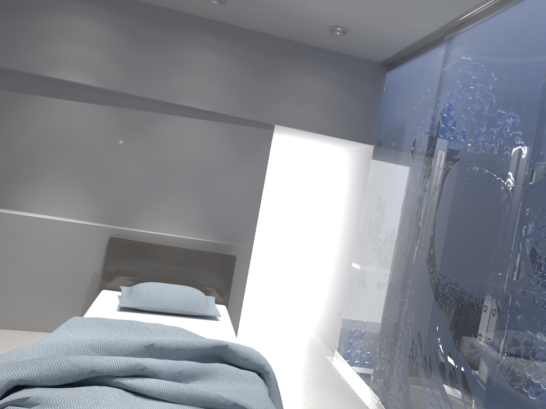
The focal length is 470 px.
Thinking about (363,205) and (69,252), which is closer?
(69,252)

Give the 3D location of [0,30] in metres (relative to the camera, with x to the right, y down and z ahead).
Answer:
(-2.09, -1.34, 3.63)

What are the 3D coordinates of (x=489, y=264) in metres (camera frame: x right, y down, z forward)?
(1.13, 0.31, 2.47)

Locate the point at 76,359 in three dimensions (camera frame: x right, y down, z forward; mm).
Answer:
(-804, 634, 1934)

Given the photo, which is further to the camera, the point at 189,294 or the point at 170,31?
the point at 170,31

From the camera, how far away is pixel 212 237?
412cm

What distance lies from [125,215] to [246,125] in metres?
1.28

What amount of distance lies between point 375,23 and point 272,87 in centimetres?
106

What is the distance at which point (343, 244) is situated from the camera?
15.6 ft

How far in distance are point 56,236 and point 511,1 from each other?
138 inches

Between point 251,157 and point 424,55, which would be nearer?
point 424,55

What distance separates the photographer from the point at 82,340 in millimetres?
2262

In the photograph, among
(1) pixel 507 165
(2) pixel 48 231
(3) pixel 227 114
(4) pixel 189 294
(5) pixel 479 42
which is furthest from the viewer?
(3) pixel 227 114

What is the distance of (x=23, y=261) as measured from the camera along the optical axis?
144 inches

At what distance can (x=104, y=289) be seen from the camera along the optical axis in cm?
370

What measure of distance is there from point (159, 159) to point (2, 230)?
1.30 metres

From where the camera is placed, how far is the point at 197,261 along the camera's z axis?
3.89 m

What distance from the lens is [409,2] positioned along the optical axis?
9.87ft

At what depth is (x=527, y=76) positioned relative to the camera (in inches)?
95.6

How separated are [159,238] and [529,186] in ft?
9.12

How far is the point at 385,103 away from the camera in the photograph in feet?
14.0

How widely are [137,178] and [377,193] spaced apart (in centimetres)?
205

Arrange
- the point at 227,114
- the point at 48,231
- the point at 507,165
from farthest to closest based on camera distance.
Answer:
1. the point at 227,114
2. the point at 48,231
3. the point at 507,165
